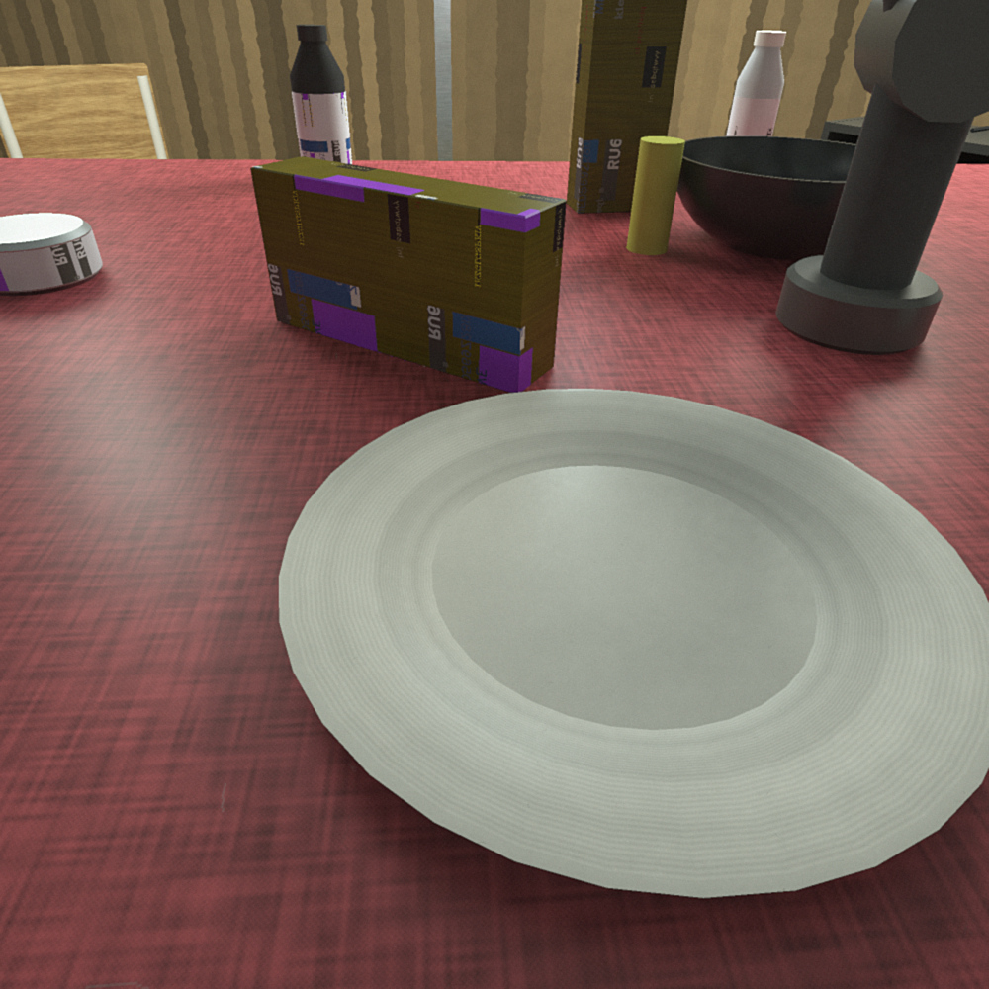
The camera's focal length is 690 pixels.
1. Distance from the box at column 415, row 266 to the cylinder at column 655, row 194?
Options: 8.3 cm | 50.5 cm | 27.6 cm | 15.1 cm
27.6 cm
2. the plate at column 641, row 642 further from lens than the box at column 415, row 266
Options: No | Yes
No
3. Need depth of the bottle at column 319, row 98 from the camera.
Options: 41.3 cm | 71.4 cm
71.4 cm
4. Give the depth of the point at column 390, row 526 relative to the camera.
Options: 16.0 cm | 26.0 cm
26.0 cm
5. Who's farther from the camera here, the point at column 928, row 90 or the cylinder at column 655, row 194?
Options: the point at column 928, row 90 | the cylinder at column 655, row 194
the cylinder at column 655, row 194
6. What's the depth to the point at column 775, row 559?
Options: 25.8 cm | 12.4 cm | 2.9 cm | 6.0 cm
25.8 cm
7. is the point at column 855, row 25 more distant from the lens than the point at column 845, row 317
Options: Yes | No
Yes
